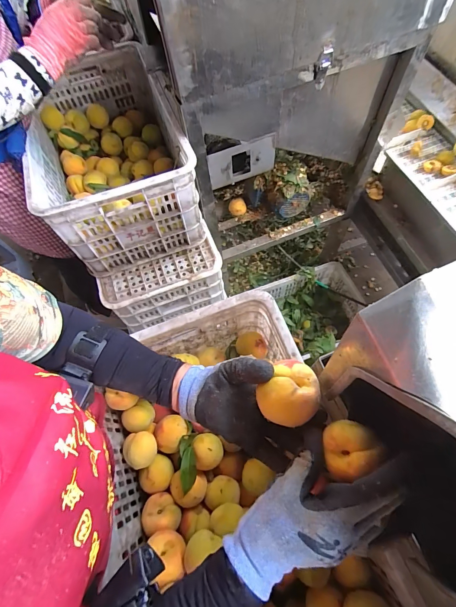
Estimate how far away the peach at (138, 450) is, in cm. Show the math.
Endpoints: (140, 431), (140, 470)
Actual size ≈ 6.9 cm
Apparent size = 470 − 431 = 39 px
Focal length ≈ 310 px
Depth = focal length × actual size ÷ apparent size = 310 × 6.9 ÷ 39 = 54.8 cm
